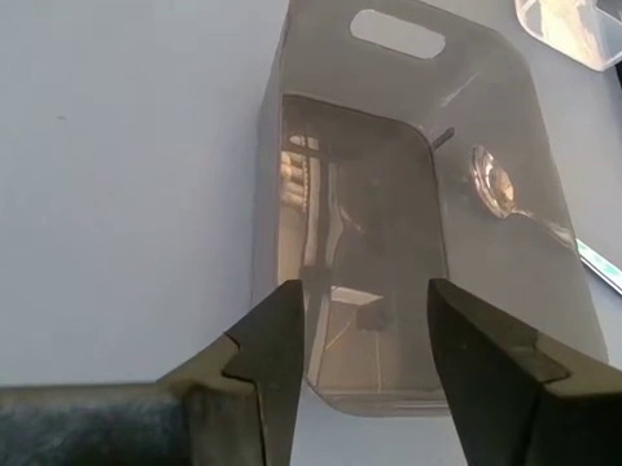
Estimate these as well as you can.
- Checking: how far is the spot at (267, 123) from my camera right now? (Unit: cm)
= 23.0
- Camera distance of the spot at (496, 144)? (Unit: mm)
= 247
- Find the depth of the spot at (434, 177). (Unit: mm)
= 286
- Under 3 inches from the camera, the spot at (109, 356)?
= no
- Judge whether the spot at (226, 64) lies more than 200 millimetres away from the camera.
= yes
